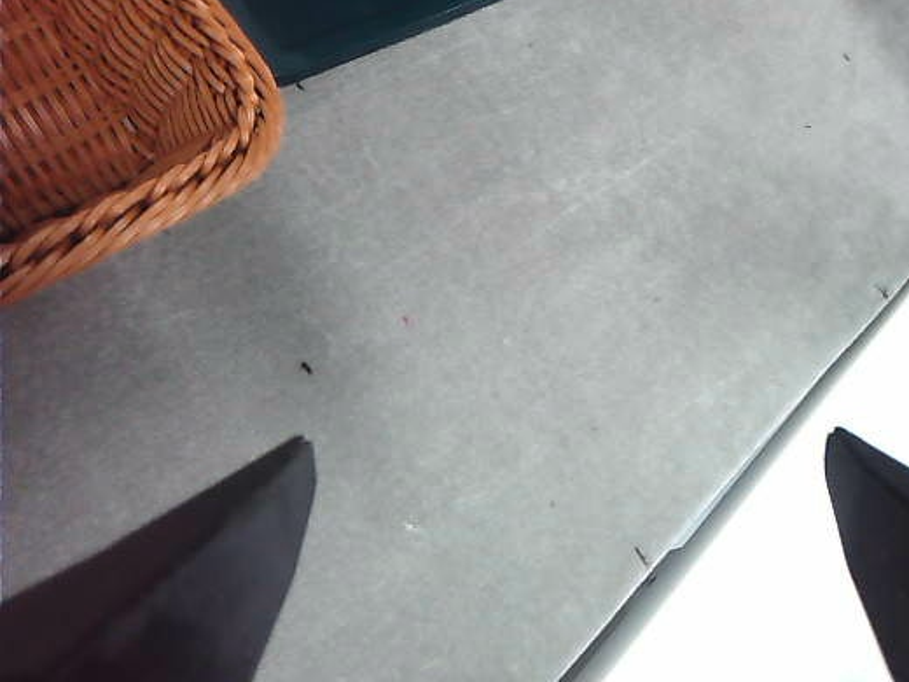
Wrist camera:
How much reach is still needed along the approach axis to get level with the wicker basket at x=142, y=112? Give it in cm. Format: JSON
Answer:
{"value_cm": 18.7}
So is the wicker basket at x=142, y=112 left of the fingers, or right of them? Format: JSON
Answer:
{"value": "left"}
